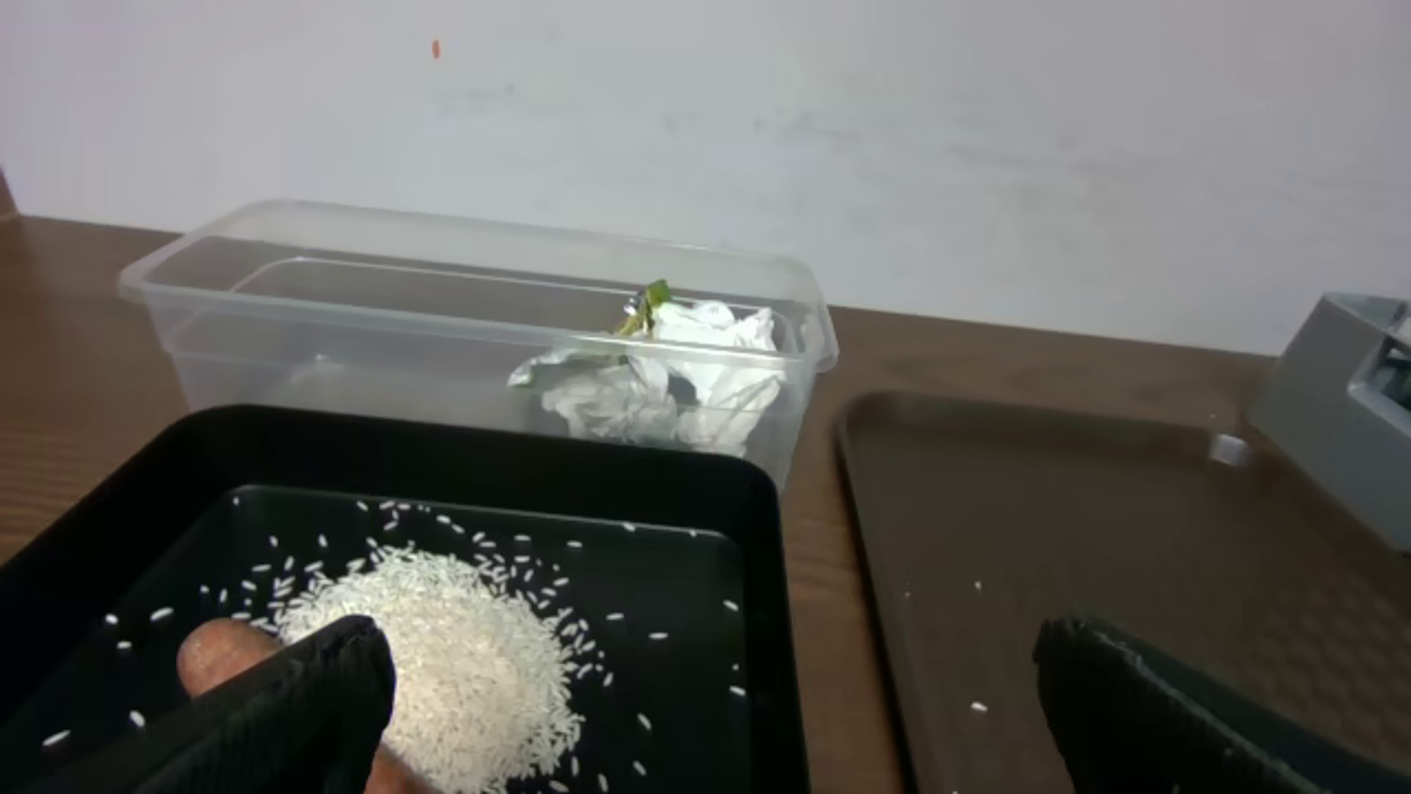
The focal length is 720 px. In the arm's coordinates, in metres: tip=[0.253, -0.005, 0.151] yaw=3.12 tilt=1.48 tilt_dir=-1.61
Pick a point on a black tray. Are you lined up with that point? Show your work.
Black tray: at (256, 473)
Going straight down, the gripper lands: below the picture
Error right in the picture ~ -0.196 m
Error up in the picture ~ 0.209 m
Picture right, in the arm's axes = (cos(yaw), sin(yaw)) = (cos(3.12), sin(3.12)) = (-1.000, 0.022)
Picture up, in the arm's axes = (-sin(yaw), cos(yaw)) = (-0.022, -1.000)
Move = error right * picture right + error up * picture up = -0.196 * (-1.000, 0.022) + 0.209 * (-0.022, -1.000) = (0.191, -0.213) m
Goal = tip + move = (0.253, -0.005) + (0.191, -0.213) = (0.444, -0.218) m
Length of the move = sqrt(0.191**2 + (-0.213)**2) = 0.286 m
Lined up (within 0.02 m)? 0.286 >= 0.02, so no
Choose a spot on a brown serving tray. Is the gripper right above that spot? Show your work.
Brown serving tray: at (1041, 514)
Going straight down, the gripper lands: below the picture
Error right in the picture ~ 0.213 m
Error up in the picture ~ 0.247 m
Picture right, in the arm's axes = (cos(yaw), sin(yaw)) = (cos(3.12), sin(3.12)) = (-1.000, 0.022)
Picture up, in the arm's axes = (-sin(yaw), cos(yaw)) = (-0.022, -1.000)
Move = error right * picture right + error up * picture up = 0.213 * (-1.000, 0.022) + 0.247 * (-0.022, -1.000) = (-0.218, -0.242) m
Goal = tip + move = (0.253, -0.005) + (-0.218, -0.242) = (0.035, -0.247) m
Length of the move = sqrt((-0.218)**2 + (-0.242)**2) = 0.326 m
Lined up (within 0.02 m)? 0.326 >= 0.02, so no
